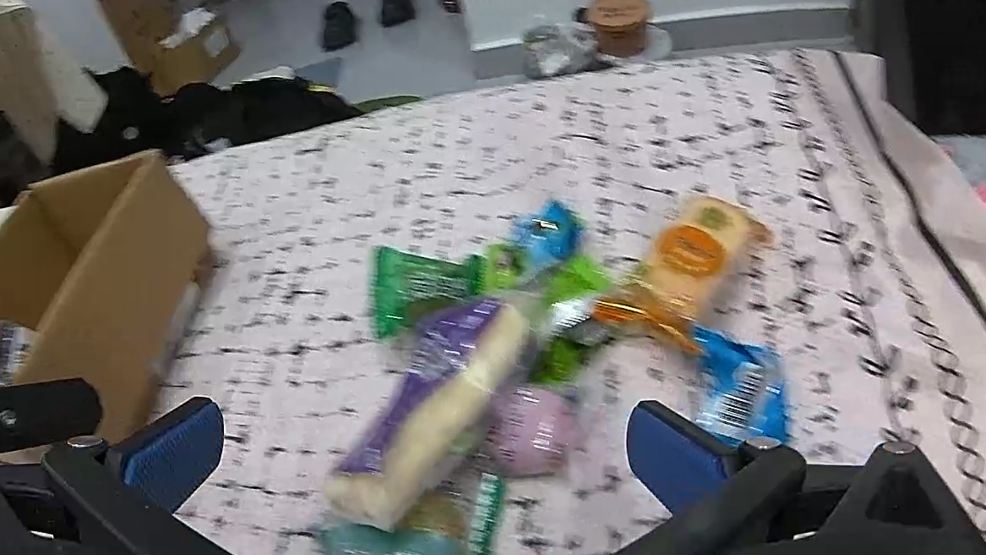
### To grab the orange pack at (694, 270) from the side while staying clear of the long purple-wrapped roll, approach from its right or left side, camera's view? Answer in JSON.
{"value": "right"}

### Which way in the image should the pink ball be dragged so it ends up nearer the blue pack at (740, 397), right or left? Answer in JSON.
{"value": "right"}

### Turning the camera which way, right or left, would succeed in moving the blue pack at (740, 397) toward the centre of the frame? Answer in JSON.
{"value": "right"}

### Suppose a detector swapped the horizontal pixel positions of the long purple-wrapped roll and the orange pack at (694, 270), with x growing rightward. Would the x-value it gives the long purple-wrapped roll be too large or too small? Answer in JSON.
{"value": "too large"}

